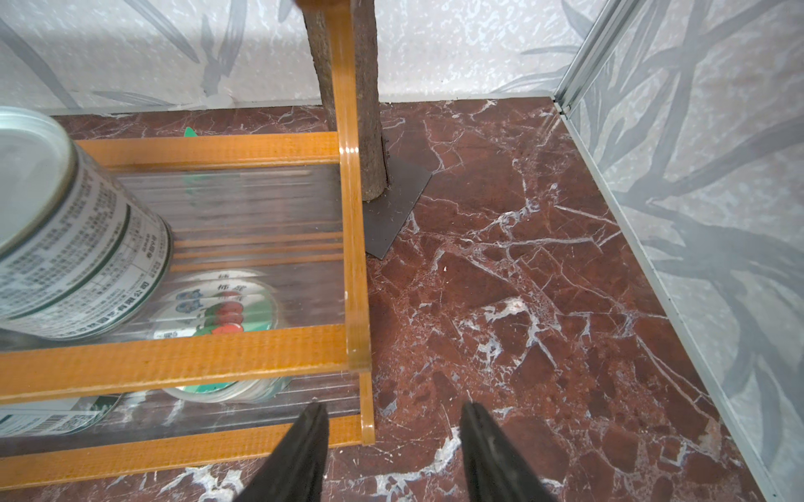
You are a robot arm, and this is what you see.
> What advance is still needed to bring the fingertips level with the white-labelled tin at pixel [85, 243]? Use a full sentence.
In the gripper's forward direction, the gap from the tips to the white-labelled tin at pixel [85, 243] measures 1.4 inches.
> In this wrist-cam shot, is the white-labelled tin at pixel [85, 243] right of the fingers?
no
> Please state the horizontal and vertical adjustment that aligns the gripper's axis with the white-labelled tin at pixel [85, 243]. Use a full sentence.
Aligning the claw with the white-labelled tin at pixel [85, 243] in gripper coordinates takes 4.7 inches to the left and 1.7 inches up.
